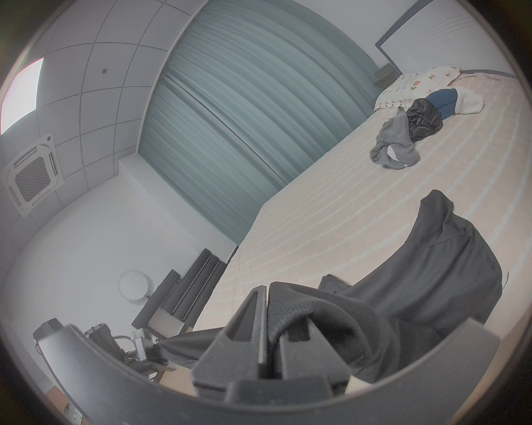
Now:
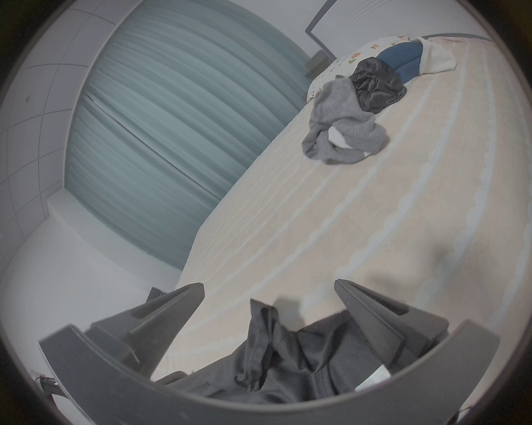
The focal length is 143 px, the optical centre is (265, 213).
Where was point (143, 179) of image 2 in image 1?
[219, 156]
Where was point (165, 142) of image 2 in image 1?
[244, 127]
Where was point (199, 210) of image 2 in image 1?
[263, 189]
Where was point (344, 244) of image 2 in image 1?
[386, 204]
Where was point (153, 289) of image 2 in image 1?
[205, 250]
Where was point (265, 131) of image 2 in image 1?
[334, 130]
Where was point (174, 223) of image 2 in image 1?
[239, 197]
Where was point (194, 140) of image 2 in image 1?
[271, 129]
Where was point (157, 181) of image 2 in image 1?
[232, 159]
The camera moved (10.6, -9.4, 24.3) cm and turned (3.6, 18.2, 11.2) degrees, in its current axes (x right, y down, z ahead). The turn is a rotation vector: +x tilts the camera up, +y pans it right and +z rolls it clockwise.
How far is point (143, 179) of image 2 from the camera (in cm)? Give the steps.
Match in image 1: (219, 156)
Lens distortion: too large to triangulate
Depth ≈ 130.9 cm
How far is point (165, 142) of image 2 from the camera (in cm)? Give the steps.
Match in image 1: (244, 127)
Lens distortion: too large to triangulate
Depth ≈ 116.1 cm
